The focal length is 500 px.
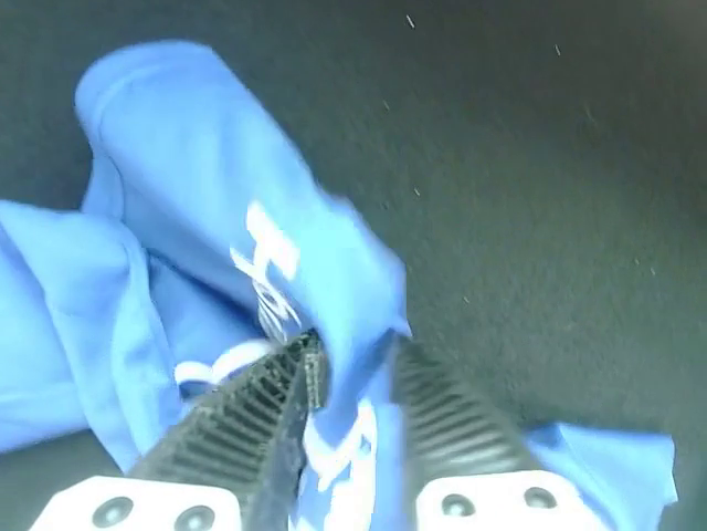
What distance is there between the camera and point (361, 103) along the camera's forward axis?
23.1 centimetres

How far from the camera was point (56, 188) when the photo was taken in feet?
0.71

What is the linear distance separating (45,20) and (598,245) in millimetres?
268

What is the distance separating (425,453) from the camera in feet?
0.29

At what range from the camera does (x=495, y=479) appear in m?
0.08

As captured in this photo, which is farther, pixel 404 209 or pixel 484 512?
pixel 404 209

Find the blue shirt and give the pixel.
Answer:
(209, 210)

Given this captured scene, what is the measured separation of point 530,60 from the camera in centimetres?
23.8

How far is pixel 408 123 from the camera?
23.2cm

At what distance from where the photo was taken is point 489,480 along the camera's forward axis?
7.9 cm

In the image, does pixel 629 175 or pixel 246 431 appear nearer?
pixel 246 431

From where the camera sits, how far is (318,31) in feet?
0.76

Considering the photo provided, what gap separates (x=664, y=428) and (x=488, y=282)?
10.6cm

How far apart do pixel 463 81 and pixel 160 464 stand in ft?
0.69

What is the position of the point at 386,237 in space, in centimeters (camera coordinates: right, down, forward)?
(1.7, -1.0, 22.8)

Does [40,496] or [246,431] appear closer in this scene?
[246,431]

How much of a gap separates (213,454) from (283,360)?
3.2cm

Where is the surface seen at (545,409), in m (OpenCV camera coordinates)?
(0.088, 0.068, 0.228)
